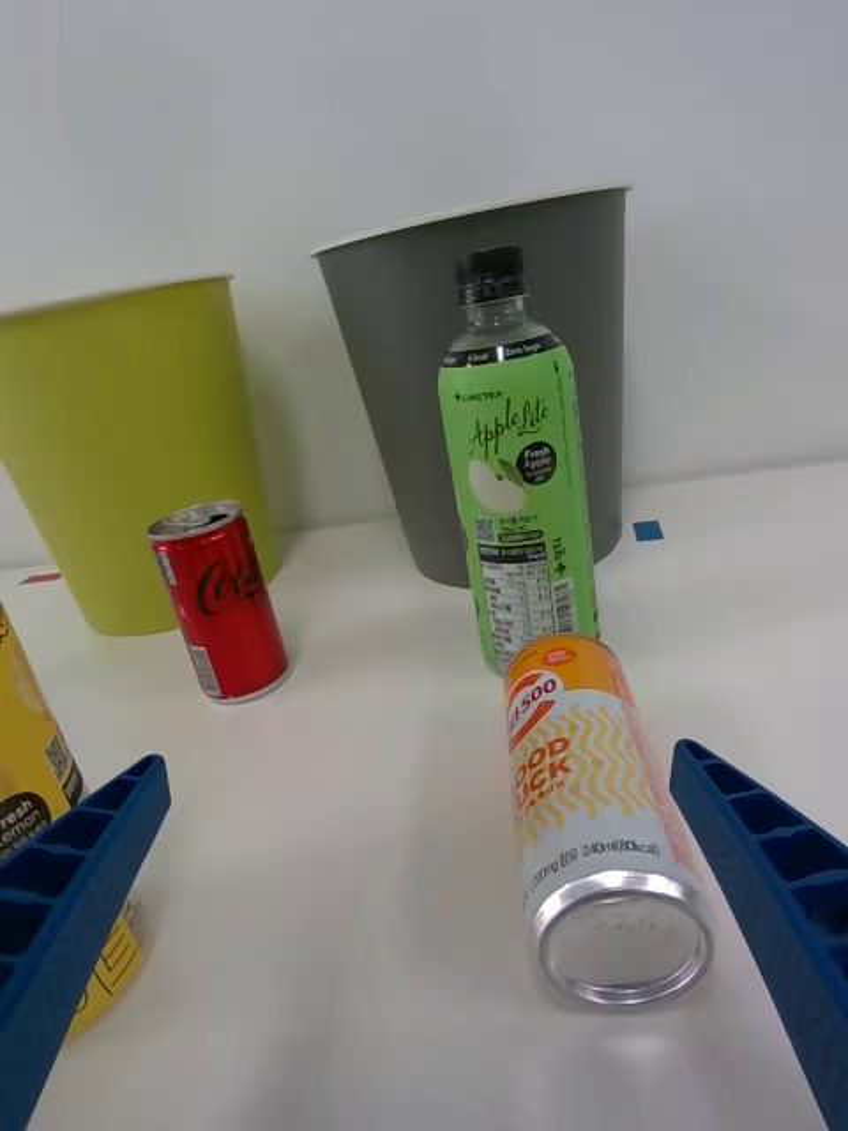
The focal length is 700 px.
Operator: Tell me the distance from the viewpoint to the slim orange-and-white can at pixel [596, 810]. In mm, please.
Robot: The camera is 199 millimetres from the slim orange-and-white can at pixel [596, 810].
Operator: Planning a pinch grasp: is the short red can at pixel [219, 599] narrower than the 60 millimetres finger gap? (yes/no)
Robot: yes
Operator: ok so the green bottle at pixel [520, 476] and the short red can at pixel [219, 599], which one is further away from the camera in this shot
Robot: The short red can, it's more distant.
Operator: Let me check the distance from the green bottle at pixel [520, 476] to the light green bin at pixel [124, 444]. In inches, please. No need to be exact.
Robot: Just about 11 inches.
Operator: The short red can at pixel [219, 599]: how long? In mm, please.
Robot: About 111 millimetres, I think.
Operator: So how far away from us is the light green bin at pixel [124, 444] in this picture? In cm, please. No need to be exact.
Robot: About 45 centimetres.
